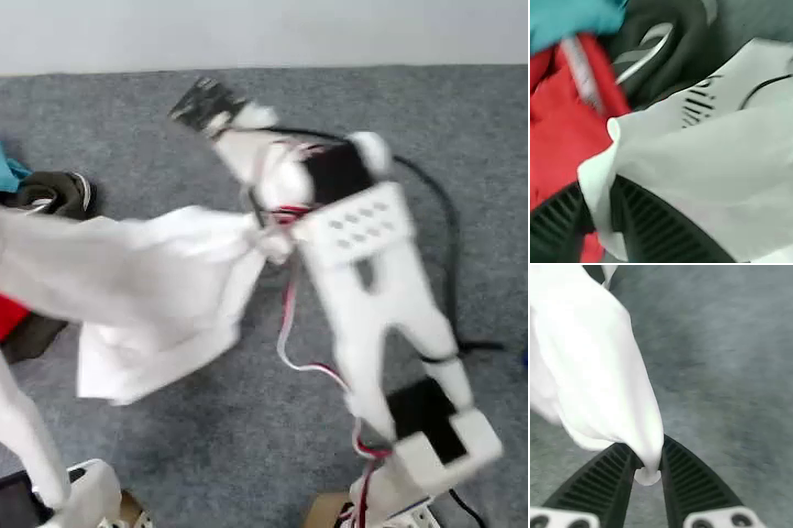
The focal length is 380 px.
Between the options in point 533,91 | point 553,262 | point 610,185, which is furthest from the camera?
point 533,91

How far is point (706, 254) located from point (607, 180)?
1.77 inches

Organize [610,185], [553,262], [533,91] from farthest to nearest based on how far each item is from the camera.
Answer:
[533,91]
[610,185]
[553,262]

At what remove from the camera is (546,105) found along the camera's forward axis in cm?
26.2

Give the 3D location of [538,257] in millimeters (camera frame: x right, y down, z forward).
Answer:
(-30, 31, 91)

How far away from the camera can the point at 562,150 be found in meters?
0.248

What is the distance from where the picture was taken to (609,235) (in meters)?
0.127

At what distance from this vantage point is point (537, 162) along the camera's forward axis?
0.249 metres

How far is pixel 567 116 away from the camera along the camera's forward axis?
24.9cm

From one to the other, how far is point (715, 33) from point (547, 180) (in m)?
0.170

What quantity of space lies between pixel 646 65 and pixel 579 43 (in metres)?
0.052

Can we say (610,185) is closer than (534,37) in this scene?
Yes

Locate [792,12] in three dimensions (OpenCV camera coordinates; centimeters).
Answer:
(9.7, -8.8, 29.2)

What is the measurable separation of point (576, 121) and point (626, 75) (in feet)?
0.175

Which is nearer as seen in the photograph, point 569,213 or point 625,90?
point 569,213

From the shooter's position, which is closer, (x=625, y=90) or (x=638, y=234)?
(x=638, y=234)

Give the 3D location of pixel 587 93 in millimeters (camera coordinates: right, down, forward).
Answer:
(-51, -26, 258)

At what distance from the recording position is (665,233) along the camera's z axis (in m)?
0.102

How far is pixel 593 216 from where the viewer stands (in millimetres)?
120

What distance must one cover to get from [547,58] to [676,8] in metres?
0.103

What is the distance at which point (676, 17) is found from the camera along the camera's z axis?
280 millimetres

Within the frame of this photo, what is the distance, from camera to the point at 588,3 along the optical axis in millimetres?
283
